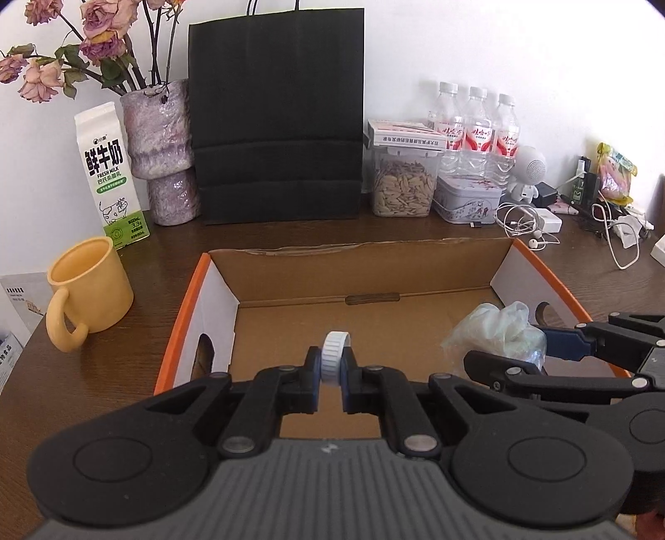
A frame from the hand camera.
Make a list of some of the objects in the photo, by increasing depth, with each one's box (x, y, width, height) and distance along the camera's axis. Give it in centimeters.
1. yellow mug: [46, 236, 88, 116]; 25.2 cm
2. cardboard box: [155, 238, 436, 200]; 32.4 cm
3. milk carton: [75, 102, 75, 147]; 34.2 cm
4. marbled vase: [121, 79, 79, 146]; 36.1 cm
5. black paper bag: [189, 9, 175, 214]; 38.0 cm
6. white earphones: [527, 229, 33, 22]; 41.6 cm
7. clear water bottle: [487, 94, 33, 93]; 46.8 cm
8. clear water bottle: [434, 82, 29, 92]; 47.0 cm
9. clear water bottle: [458, 87, 35, 90]; 47.9 cm

